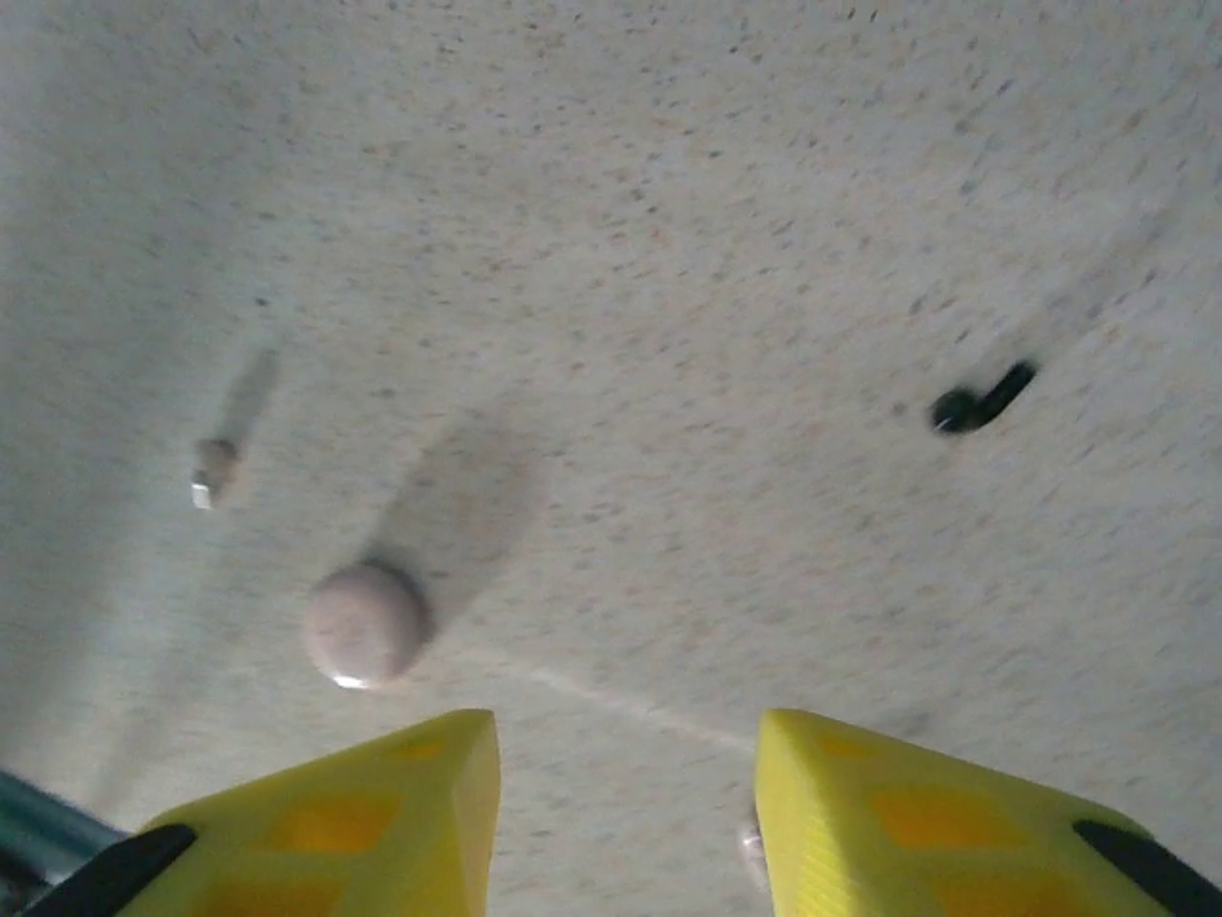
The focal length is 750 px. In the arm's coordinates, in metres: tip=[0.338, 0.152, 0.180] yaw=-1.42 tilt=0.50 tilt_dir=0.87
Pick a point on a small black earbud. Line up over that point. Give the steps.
Small black earbud: at (961, 411)
Going straight down, the gripper lands at: (790, 526)
Error right in the picture ≈ 0.050 m
Error up in the picture ≈ 0.039 m
Picture right, in the arm's axes = (cos(yaw), sin(yaw)) = (cos(-1.42), sin(-1.42)) = (0.150, -0.989)
Picture up, in the arm's axes = (-sin(yaw), cos(yaw)) = (0.989, 0.150)
Move = error right · picture right + error up · picture up = 0.050 · (0.150, -0.989) + 0.039 · (0.989, 0.150) = (0.046, -0.044) m
New position = tip + move = (0.338, 0.152) + (0.046, -0.044) = (0.384, 0.108) m
Length of the move = √(0.046² + (-0.044)²) = 0.064 m
Lined up to begin with (within 0.02 m)? 0.064 ≥ 0.02, so no
